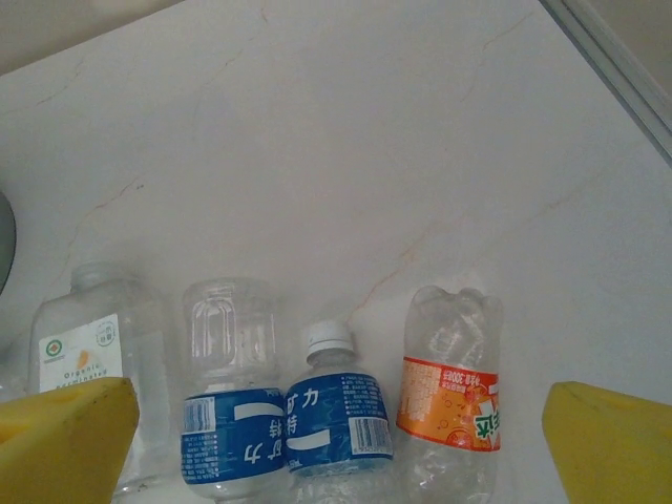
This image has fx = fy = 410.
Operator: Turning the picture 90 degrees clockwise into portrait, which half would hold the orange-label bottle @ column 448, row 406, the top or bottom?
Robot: Bottom.
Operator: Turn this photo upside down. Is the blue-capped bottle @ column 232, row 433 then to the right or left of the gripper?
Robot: Right.
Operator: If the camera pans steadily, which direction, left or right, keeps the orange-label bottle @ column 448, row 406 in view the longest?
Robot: Right.
